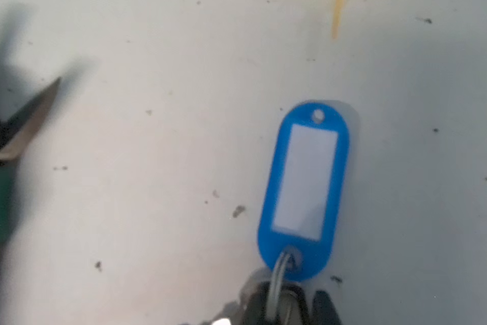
the blue tag width (real) (cm) = 2.2
the blue tag distance from viewpoint (cm) = 10.4
